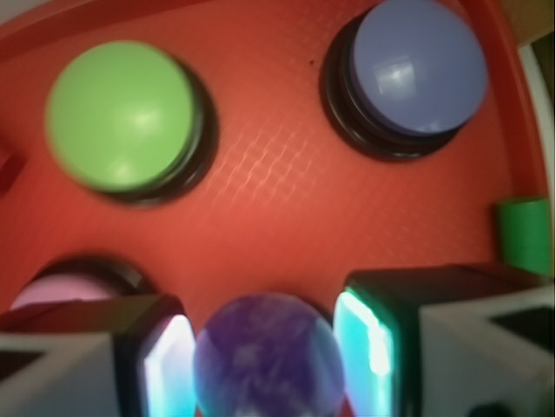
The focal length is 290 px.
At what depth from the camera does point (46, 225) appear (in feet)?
0.533

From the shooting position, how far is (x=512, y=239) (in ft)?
0.510

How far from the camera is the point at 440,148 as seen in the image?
160 millimetres

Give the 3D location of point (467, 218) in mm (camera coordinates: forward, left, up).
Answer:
(171, -126, -4)

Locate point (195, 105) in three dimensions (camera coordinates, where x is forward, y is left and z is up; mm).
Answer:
(142, 35, 54)

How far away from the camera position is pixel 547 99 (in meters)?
0.180

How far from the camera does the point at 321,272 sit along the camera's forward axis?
0.553 feet

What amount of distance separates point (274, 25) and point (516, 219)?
0.180 meters

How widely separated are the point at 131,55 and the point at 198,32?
0.159ft

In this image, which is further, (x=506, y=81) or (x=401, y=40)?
(x=506, y=81)

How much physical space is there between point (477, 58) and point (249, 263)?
164 millimetres

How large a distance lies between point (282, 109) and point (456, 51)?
0.094 meters

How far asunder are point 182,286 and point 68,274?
0.059 meters

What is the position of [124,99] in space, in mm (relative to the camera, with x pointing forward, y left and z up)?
(132, 66, 53)

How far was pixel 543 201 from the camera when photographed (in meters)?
0.145

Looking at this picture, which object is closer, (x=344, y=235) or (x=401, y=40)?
(x=401, y=40)

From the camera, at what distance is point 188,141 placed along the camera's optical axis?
5.48 inches

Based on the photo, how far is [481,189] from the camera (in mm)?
171

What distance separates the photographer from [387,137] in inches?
5.89

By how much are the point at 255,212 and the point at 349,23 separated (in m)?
0.114
